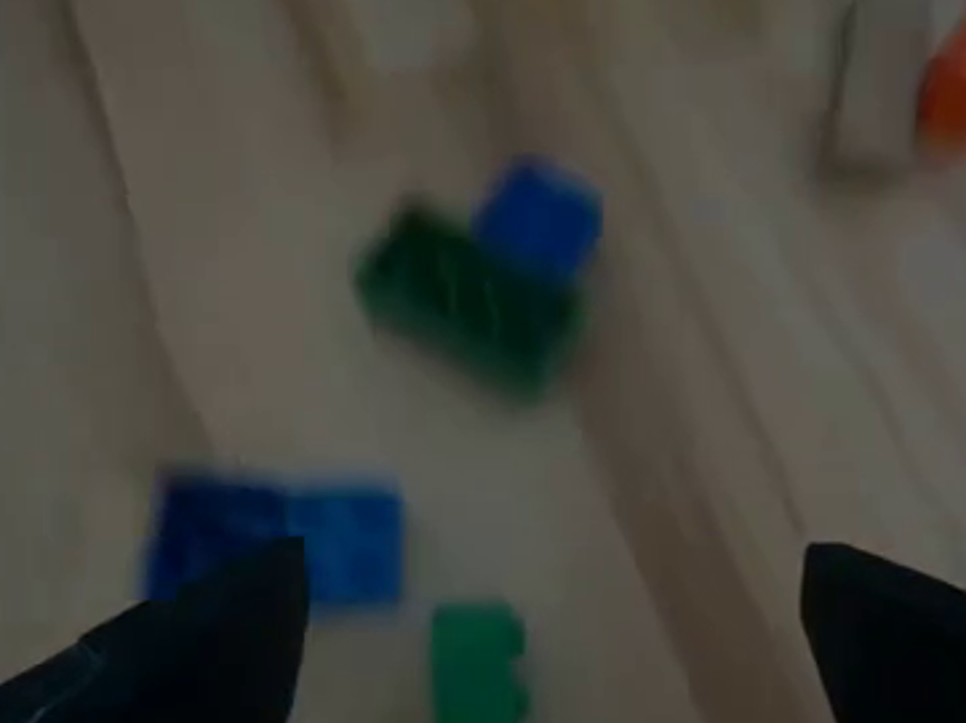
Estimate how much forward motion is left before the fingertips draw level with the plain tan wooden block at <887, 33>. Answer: About 0.23 meters
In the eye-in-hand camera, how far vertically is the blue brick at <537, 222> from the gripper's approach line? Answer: 0.02 meters up
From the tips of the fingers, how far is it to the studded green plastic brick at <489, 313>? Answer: About 0.15 meters
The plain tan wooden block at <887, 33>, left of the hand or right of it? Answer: Right
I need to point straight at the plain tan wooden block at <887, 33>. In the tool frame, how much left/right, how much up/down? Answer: 0.13 meters right, 0.08 meters up
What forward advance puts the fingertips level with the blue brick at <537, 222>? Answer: About 0.17 meters
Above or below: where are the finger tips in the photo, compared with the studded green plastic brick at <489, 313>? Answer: Below
